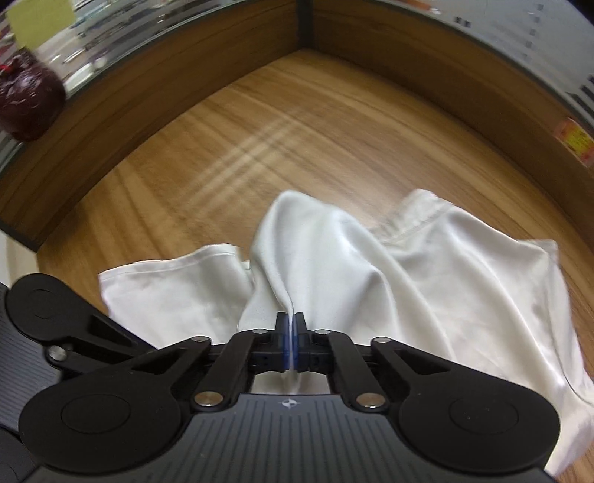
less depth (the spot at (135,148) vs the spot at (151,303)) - the spot at (151,303)
